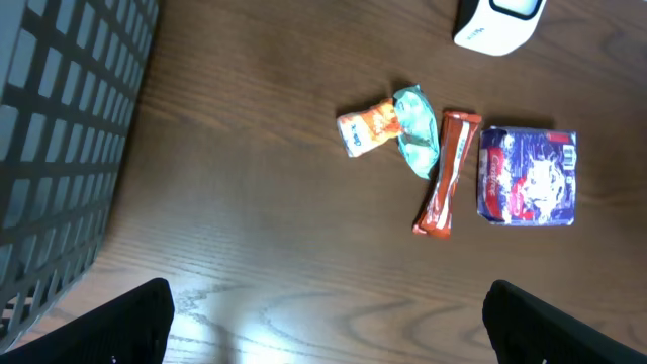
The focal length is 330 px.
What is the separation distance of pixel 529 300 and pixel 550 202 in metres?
0.439

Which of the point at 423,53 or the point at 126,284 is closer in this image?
the point at 126,284

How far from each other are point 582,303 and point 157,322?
0.653m

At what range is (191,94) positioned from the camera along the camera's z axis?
0.390 m

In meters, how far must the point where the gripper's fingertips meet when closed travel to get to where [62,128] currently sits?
0.204

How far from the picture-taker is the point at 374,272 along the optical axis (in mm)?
447

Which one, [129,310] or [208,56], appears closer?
[129,310]

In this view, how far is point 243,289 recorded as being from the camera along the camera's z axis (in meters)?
0.410

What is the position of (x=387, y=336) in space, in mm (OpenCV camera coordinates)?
(86, 213, 453)

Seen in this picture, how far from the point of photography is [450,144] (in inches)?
17.46

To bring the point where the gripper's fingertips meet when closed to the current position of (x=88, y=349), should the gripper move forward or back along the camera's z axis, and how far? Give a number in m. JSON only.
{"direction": "back", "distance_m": 0.030}

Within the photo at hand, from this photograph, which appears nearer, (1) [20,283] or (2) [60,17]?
(2) [60,17]

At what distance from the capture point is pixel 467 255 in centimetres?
47.7

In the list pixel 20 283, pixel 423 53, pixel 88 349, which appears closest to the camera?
pixel 88 349

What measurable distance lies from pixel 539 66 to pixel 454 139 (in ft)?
0.656

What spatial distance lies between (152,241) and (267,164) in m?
0.163

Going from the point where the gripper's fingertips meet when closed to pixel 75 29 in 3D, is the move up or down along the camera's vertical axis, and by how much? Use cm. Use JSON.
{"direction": "up", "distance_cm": 12.2}

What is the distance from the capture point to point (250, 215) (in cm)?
40.9

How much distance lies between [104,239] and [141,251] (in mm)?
41

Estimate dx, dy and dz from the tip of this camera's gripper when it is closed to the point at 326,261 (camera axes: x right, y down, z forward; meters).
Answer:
(0.002, 0.069, 0.337)

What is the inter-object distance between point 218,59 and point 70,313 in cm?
34.0

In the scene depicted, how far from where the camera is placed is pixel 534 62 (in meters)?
0.495

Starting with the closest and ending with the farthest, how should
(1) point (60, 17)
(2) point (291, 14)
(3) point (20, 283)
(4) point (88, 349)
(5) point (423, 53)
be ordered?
(4) point (88, 349), (1) point (60, 17), (3) point (20, 283), (2) point (291, 14), (5) point (423, 53)

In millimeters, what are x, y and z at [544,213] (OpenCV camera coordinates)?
(294, 42, 437)

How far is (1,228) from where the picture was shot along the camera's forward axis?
0.165 meters

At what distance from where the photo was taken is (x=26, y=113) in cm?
16.2

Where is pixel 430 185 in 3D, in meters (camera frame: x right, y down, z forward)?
(0.147, 0.004, 0.461)
